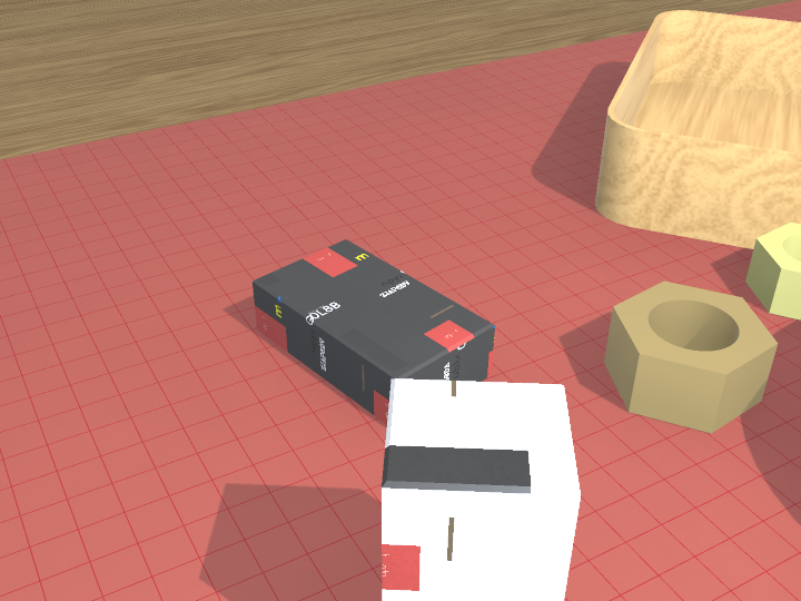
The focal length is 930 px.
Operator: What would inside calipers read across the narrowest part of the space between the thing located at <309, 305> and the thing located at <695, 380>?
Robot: around 3.4 centimetres
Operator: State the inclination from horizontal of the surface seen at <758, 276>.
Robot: around 90 deg
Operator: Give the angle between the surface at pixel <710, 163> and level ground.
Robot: around 90 deg
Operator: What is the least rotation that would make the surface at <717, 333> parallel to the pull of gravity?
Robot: around 0 deg
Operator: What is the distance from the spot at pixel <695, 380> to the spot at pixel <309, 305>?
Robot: around 10.7 centimetres
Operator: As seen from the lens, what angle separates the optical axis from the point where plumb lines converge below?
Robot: around 56 deg
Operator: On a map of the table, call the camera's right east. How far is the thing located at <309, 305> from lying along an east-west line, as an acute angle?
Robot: around 47 deg
